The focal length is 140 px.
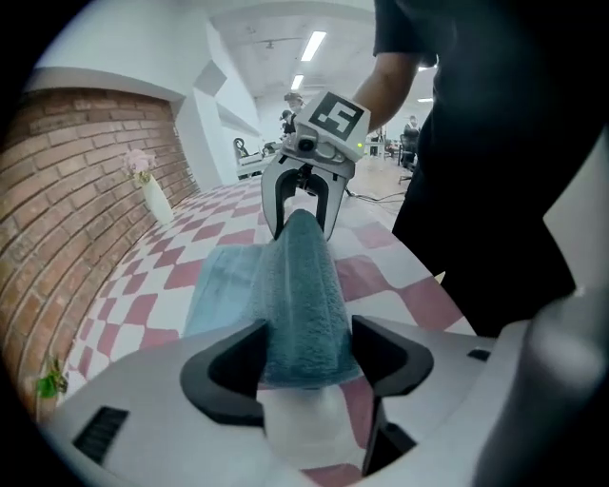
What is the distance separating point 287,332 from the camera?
0.10 metres

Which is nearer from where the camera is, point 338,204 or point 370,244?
point 338,204

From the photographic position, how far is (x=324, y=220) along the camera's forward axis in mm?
178

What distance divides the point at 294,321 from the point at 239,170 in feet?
5.49

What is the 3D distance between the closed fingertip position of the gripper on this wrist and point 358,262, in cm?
10.7

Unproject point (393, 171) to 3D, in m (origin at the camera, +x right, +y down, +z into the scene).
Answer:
(2.187, -1.905, 3.070)

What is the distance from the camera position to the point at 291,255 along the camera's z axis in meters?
0.13

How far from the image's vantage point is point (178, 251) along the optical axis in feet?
0.88

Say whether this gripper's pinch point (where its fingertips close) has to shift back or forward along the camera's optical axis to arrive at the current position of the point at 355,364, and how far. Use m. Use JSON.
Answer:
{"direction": "back", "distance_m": 0.019}

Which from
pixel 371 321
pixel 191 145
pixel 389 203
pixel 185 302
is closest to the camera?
pixel 371 321

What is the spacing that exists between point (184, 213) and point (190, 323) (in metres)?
0.56

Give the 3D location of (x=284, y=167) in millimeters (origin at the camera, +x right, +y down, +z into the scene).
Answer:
(-30, -102, 170)

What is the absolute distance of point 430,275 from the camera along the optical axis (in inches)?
6.09

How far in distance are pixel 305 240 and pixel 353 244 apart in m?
0.11

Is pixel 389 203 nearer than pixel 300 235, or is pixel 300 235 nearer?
pixel 300 235

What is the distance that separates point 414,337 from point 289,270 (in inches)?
4.02

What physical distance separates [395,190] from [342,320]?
9.467 ft

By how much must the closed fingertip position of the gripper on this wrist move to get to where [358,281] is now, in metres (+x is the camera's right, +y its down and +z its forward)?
(0.055, -0.011, 0.059)

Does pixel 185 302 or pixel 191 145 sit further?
pixel 191 145

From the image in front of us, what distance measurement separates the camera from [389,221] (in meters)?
1.58

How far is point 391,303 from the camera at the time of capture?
0.457 feet

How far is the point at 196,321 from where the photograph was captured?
138 millimetres

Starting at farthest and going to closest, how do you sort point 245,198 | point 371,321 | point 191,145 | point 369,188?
point 369,188 > point 191,145 > point 245,198 > point 371,321

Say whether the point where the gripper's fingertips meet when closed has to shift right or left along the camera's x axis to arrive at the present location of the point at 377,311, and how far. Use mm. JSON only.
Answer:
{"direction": "right", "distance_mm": 67}

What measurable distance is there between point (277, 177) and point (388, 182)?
3.28m

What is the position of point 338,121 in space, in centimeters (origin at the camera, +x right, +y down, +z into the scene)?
(3.7, -14.9, 13.6)

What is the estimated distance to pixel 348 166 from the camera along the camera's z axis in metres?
0.18
